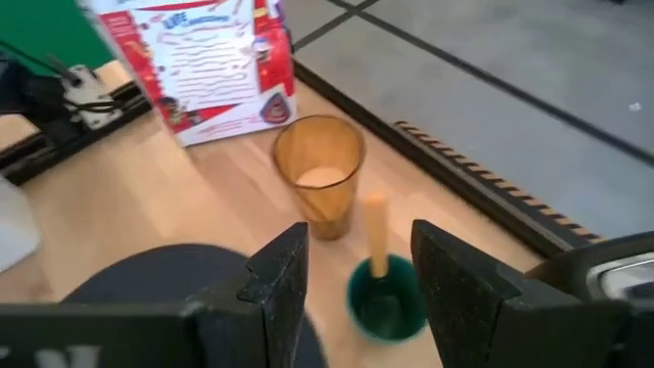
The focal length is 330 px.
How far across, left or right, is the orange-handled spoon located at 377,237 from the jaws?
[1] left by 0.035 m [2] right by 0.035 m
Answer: [2] right by 0.035 m
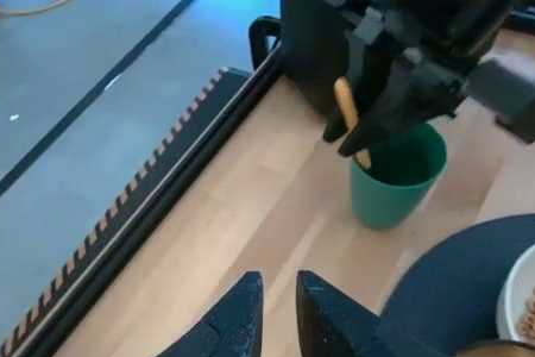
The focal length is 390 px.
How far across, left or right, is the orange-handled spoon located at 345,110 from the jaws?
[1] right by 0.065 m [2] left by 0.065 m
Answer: [1] right by 0.065 m
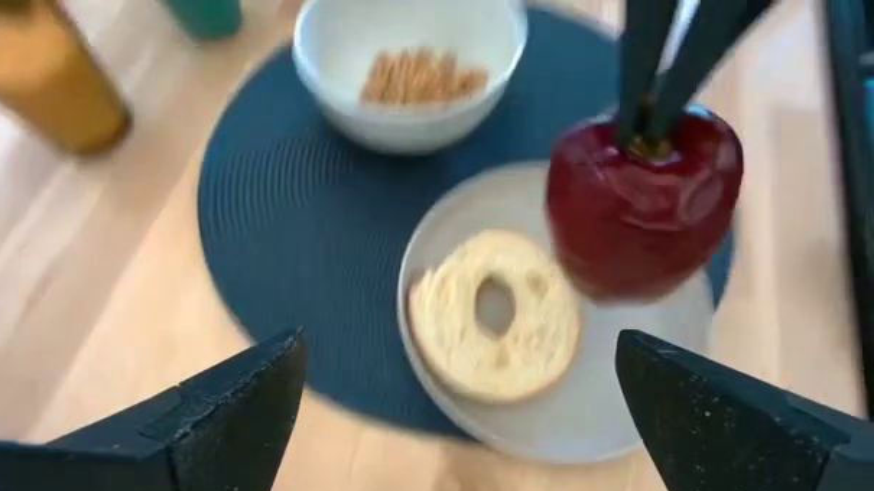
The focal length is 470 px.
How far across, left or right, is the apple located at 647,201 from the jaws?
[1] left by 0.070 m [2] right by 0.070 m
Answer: [2] right by 0.070 m
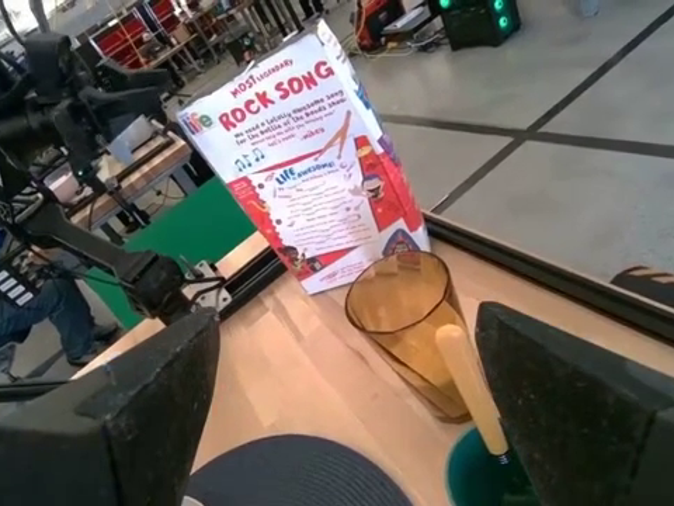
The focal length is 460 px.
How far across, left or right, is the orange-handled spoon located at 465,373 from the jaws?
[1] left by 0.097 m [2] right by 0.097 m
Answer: [2] right by 0.097 m
